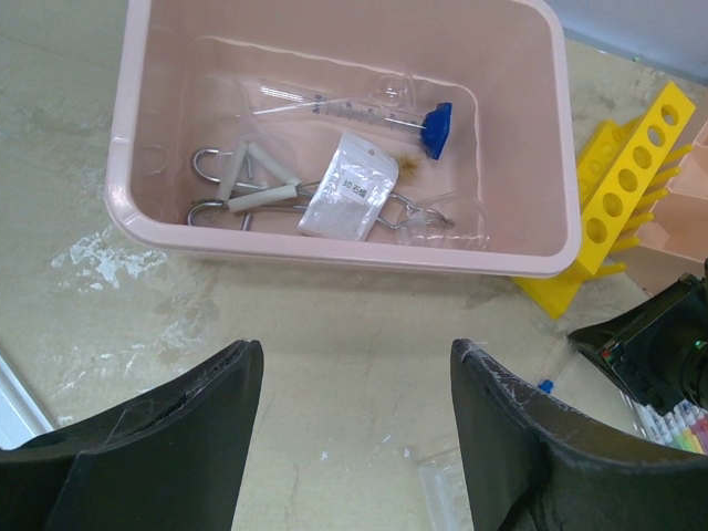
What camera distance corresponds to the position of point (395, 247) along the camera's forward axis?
277 millimetres

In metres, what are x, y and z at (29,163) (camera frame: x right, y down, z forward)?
(-0.247, -0.078, 0.373)

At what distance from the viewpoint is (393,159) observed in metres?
0.421

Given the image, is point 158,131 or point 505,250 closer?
point 158,131

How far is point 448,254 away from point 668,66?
1.719 ft

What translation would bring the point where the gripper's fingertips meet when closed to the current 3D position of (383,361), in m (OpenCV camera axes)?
(0.025, 0.056, 0.263)

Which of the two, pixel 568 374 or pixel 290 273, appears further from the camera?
pixel 568 374

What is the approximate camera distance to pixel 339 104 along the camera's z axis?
1.400 feet

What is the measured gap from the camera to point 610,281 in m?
0.491

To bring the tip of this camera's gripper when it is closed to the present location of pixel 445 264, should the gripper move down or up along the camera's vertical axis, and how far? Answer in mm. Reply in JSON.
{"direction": "up", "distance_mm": 27}

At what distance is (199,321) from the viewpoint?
0.380 m

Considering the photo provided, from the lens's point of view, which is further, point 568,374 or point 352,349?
point 568,374

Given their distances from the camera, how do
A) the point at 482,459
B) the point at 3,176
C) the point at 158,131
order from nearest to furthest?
the point at 482,459 < the point at 158,131 < the point at 3,176

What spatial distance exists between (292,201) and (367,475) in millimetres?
235

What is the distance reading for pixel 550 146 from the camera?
33.6cm

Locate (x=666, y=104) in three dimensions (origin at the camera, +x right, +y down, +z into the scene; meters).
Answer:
(0.300, -0.154, 0.437)

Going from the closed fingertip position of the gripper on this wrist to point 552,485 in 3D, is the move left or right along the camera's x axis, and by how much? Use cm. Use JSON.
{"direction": "right", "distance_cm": 2.7}

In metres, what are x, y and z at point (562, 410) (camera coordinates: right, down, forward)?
(0.039, 0.027, 0.087)

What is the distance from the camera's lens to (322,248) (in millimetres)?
266

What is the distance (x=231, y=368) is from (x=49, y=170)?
0.343 metres

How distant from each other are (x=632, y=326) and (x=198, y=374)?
1.202ft

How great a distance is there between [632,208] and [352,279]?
251 millimetres

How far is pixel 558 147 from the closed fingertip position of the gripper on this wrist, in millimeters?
254

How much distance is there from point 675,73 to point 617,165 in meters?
0.302

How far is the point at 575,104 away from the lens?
52.7 centimetres

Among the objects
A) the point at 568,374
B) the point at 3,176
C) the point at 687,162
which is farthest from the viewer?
the point at 687,162

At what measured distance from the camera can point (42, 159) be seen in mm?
375
